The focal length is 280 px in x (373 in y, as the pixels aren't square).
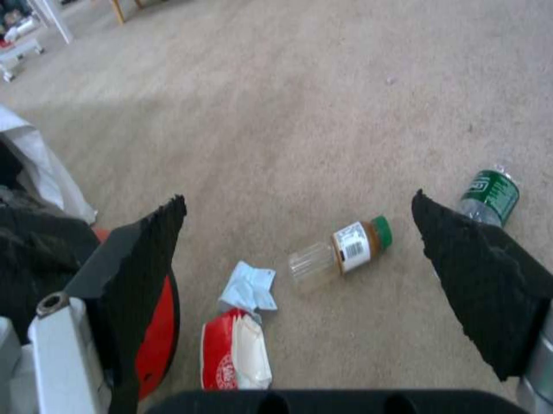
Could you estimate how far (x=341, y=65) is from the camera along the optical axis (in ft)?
2.70

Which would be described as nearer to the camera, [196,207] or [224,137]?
[196,207]

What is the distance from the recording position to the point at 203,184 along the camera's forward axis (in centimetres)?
72.6

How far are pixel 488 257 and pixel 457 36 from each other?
83.5 cm

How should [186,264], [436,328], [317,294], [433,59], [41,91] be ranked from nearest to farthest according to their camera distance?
1. [436,328]
2. [317,294]
3. [186,264]
4. [433,59]
5. [41,91]

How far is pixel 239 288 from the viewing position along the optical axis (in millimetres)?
469

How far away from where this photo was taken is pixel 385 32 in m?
0.85

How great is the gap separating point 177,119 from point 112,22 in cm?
183.6

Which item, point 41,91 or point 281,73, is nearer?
point 281,73

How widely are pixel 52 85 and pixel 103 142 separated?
1.10 metres

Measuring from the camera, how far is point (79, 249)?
0.887 ft

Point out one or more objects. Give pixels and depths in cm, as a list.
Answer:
- bluish tissue [249, 287]: 47.9 cm
- red-and-white wrapper [233, 354]: 39.7 cm

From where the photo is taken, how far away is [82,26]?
8.318ft

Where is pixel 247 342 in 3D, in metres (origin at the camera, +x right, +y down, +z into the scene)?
(-0.044, 0.156, 0.431)

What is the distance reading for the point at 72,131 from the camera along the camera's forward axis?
48.46 inches

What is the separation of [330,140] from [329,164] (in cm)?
6.4

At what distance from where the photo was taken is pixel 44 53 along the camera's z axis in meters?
2.45

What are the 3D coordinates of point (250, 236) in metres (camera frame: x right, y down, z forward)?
(-0.054, 0.044, 0.585)
